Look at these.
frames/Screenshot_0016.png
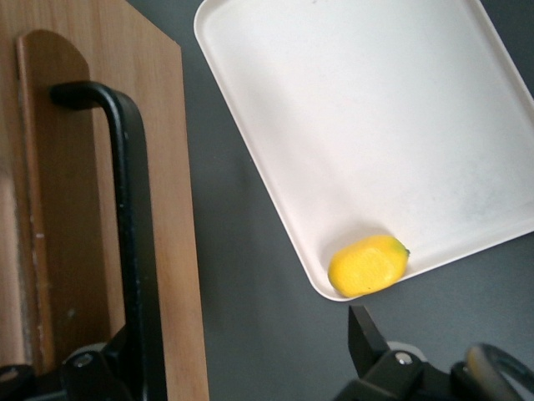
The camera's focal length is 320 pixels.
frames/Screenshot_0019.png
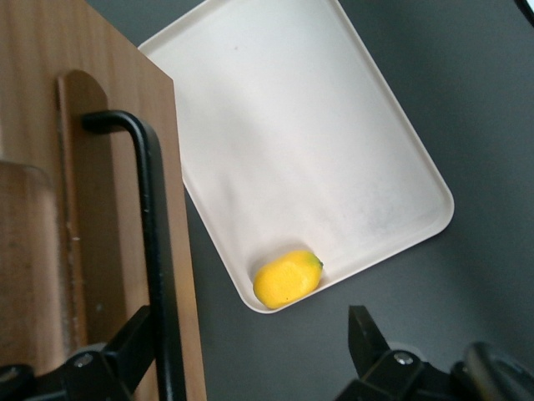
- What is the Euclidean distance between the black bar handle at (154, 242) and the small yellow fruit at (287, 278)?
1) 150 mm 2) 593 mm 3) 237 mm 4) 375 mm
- 3) 237 mm
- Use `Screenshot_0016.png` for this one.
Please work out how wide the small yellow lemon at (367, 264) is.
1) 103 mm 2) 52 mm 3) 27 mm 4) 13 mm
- 2) 52 mm
